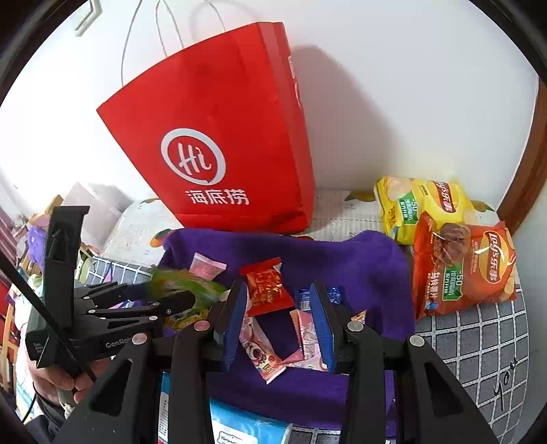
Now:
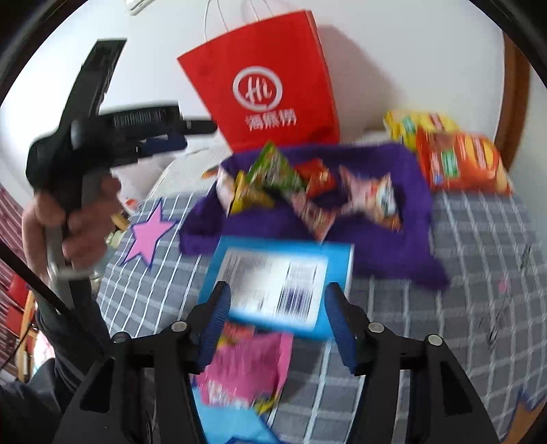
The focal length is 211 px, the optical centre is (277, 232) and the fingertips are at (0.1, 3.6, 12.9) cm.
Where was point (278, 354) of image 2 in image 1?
out of view
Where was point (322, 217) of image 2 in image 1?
[269, 362]
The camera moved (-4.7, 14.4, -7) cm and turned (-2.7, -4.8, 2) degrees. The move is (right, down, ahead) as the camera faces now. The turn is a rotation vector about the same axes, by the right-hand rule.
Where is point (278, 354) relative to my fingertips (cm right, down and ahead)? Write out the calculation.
Match in image 1: out of view, so can't triangulate
Estimated depth ~ 17.5 cm
Right of the camera ~ 0.0 cm
Down from the camera ~ 11.4 cm
Offset = (right, down, depth) - fingertips = (0.0, 11.4, 17.5) - (0.1, 3.6, 12.9) = (-0.1, 7.8, 4.6) cm
Would closing now pinch that exact spot? no
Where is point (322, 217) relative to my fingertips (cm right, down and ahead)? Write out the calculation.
Match in image 1: (269, 362)
Lens distortion: too large to triangulate
Estimated depth ~ 26.6 cm
Right of the camera = (x - centre x) * depth / focal length = (322 - 277) * 26.6 / 211 = 5.7 cm
Down from the camera = (y - centre y) * depth / focal length = (217 - 232) * 26.6 / 211 = -1.9 cm
Offset = (right, down, depth) - fingertips = (5.7, -1.9, 26.6) - (0.1, 3.6, 12.9) = (5.6, -5.5, 13.7) cm
Would closing now pinch that exact spot? no
